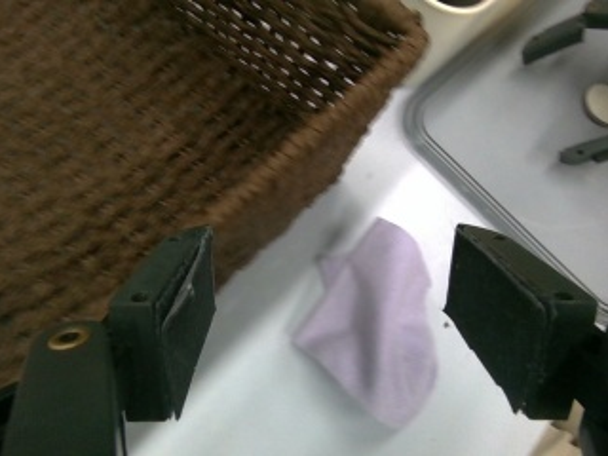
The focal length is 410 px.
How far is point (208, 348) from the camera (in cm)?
21.4
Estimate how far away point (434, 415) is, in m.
0.223
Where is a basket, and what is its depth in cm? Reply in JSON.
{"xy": [80, 122], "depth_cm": 23.9}
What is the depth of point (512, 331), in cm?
7.7
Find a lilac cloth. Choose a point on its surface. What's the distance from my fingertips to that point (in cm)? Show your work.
Where the fingertips would meet: pixel (328, 255), depth ≈ 11.4 cm
Lilac cloth: pixel (379, 318), depth ≈ 23.5 cm
Forward = object depth - fingertip depth = 23.5 - 11.4 = 12.1 cm
Right of the fingertips ≈ 3.9 cm
Down from the fingertips ≈ 4.4 cm
Distance = sqrt(forward^2 + right^2 + down^2) = sqrt(12.1^2 + 3.9^2 + 4.4^2) = 13.5 cm
